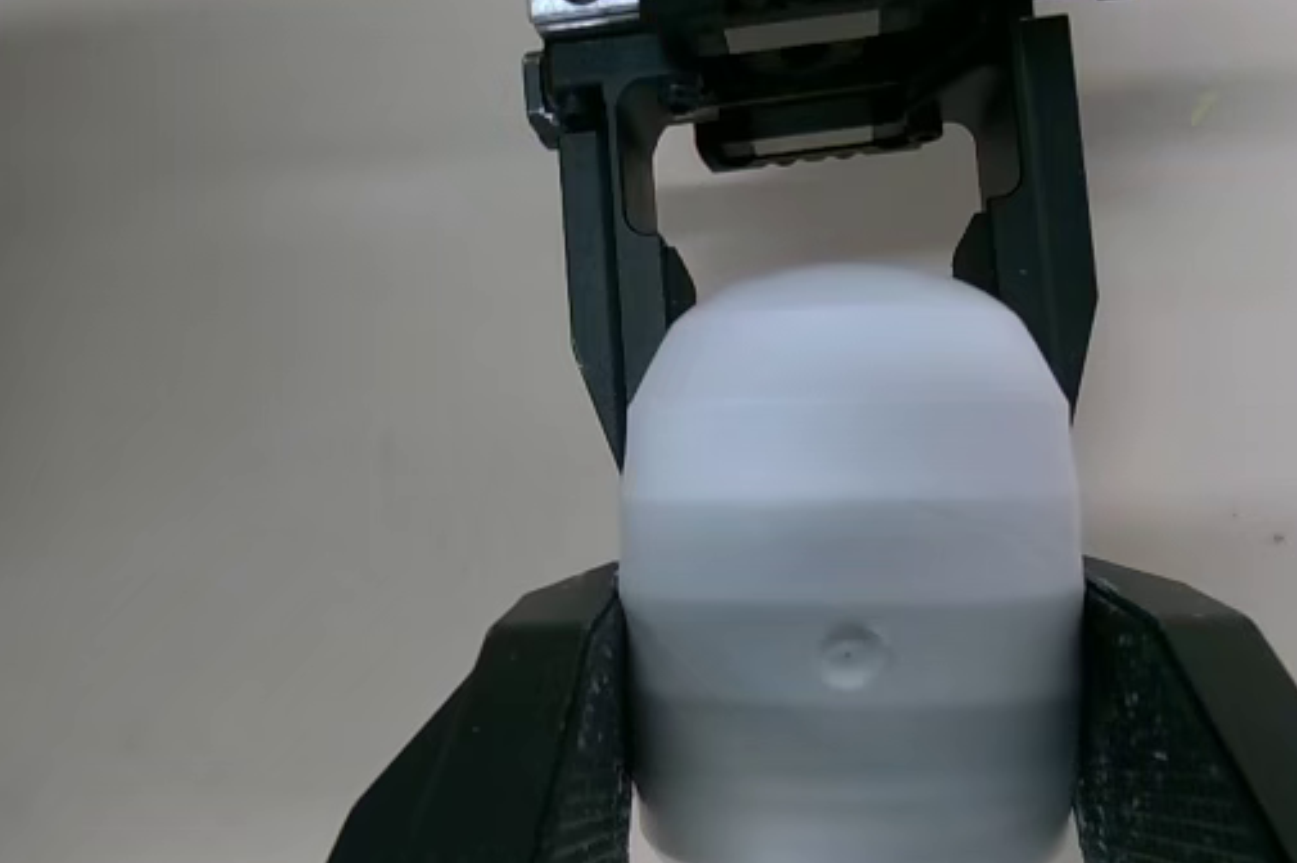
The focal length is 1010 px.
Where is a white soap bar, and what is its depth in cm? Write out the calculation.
Pixel: (851, 556)
Edges: (627, 610), (1079, 610)
Span in pixels = 1079 - 627 = 452 px
Actual span: about 3.8 cm
Depth = focal length * actual span / span in pixels = 1010 * 3.8 / 452 = 8.5 cm
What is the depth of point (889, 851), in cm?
8.3
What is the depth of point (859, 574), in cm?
7.8
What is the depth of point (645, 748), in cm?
8.7
